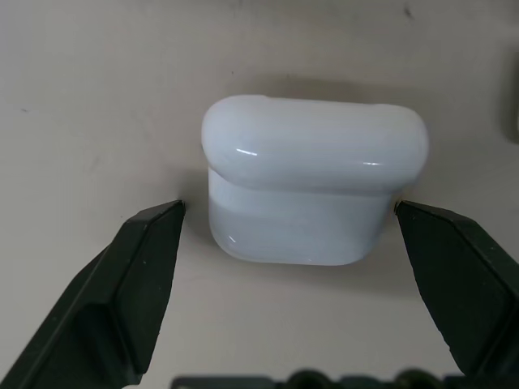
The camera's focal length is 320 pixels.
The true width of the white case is 4.7 centimeters.
